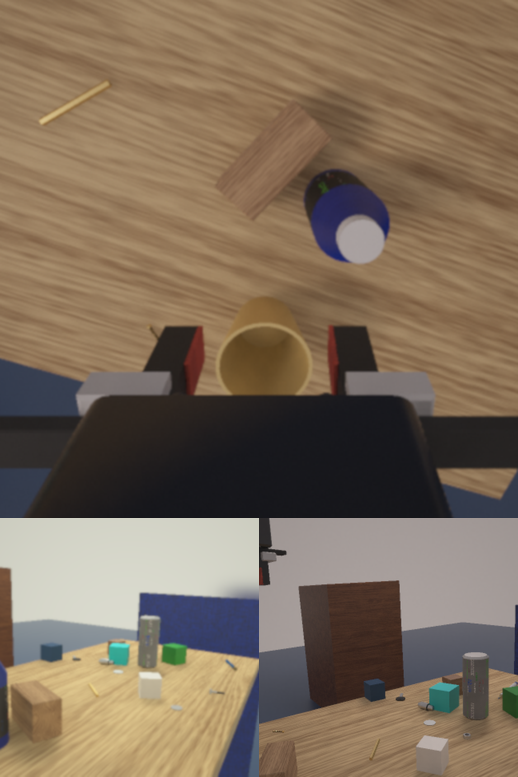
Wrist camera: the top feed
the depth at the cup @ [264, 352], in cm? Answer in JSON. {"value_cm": 49.0}
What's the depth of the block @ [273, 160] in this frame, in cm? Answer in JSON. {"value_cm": 38.8}
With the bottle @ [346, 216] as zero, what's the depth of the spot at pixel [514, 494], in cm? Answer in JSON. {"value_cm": 98.9}
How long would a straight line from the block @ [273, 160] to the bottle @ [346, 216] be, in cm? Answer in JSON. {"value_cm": 8.3}
